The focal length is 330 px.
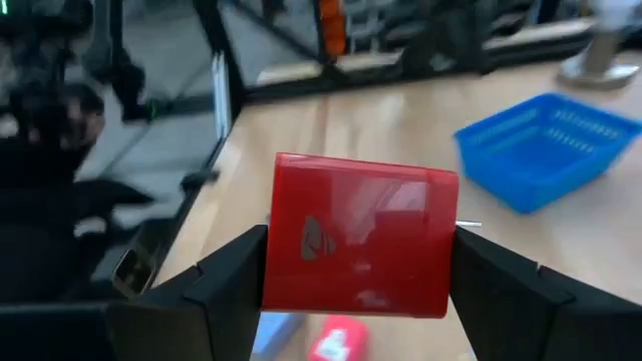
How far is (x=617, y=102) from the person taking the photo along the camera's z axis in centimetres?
45.2

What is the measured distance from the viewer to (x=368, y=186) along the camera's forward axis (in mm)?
91

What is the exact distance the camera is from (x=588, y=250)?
29.2 cm

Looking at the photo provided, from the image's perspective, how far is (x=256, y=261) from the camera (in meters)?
0.087

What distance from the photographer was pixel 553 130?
40.4cm

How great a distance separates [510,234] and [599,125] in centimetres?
17.1

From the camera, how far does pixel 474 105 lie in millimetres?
515

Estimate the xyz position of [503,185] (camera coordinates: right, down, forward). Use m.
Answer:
(0.189, 0.003, 0.338)

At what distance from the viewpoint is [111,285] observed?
30.9cm

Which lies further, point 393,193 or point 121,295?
point 121,295

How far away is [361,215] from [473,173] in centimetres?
32.8

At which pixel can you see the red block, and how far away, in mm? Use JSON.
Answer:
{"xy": [357, 236], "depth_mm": 90}

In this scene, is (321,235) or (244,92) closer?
(321,235)

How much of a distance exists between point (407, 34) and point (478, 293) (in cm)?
37.4

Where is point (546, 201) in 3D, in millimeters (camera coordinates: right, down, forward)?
(224, 19, 323)

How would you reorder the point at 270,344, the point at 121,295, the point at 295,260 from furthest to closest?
the point at 121,295 → the point at 270,344 → the point at 295,260

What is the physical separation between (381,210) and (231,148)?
1.626 ft

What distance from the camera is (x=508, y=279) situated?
0.070 m
